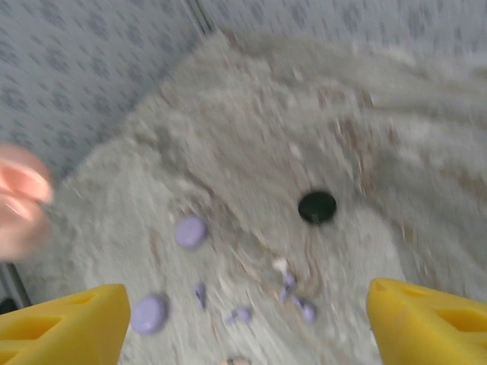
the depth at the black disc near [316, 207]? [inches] approx. 14.8 inches
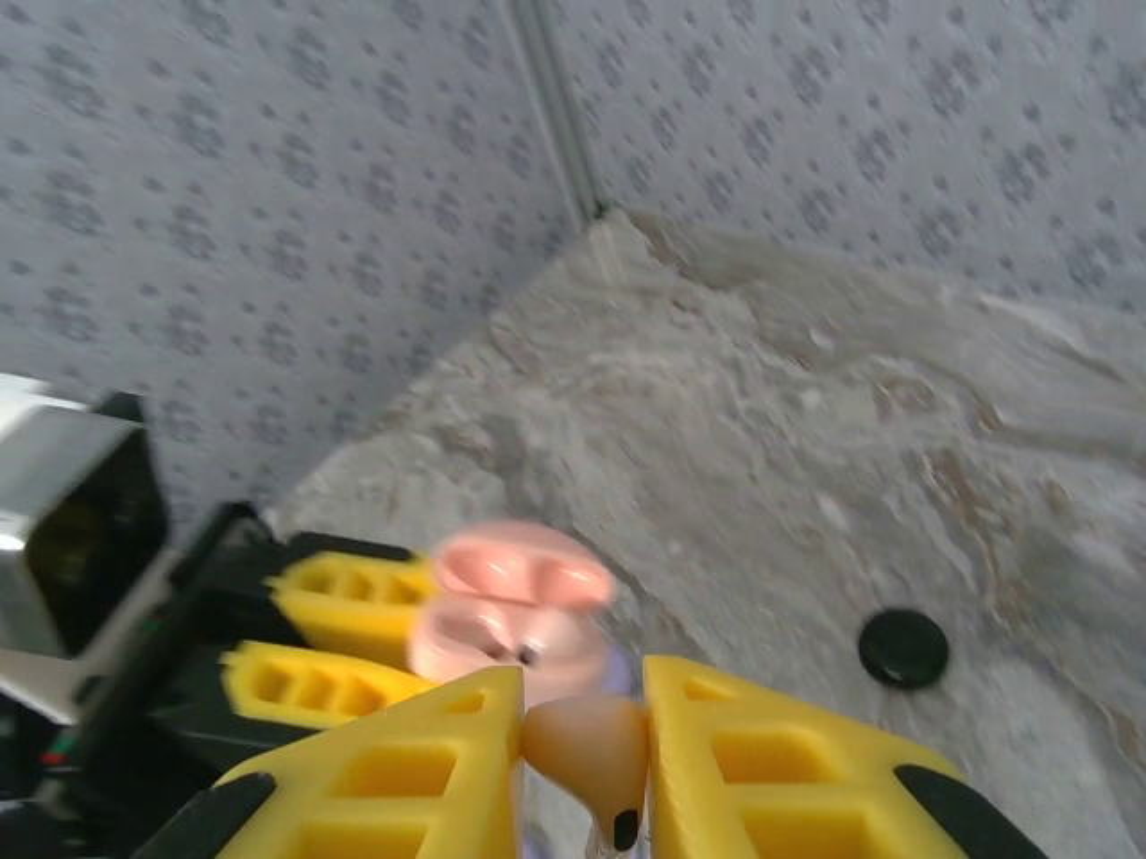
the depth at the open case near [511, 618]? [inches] approx. 6.9 inches
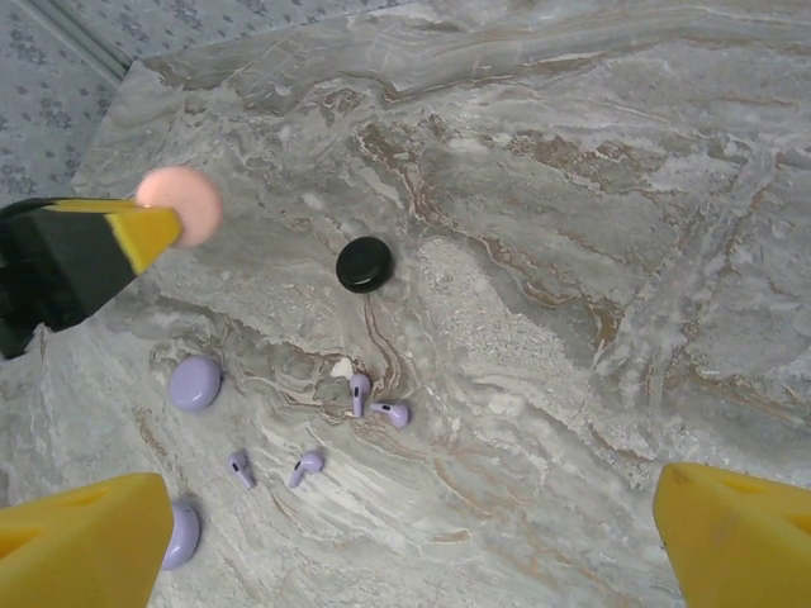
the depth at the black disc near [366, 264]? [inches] approx. 15.8 inches
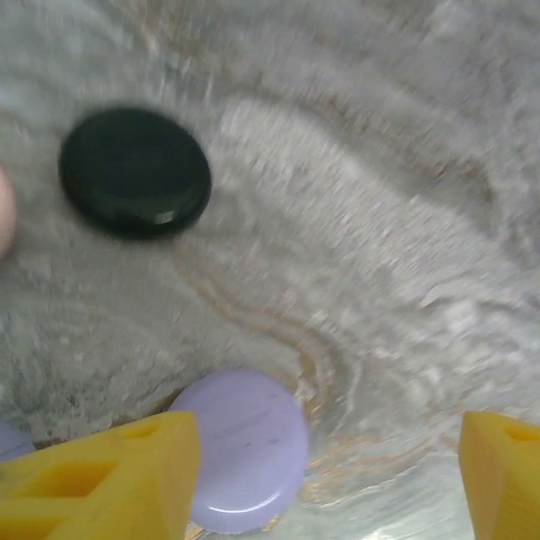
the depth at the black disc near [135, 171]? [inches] approx. 5.7 inches
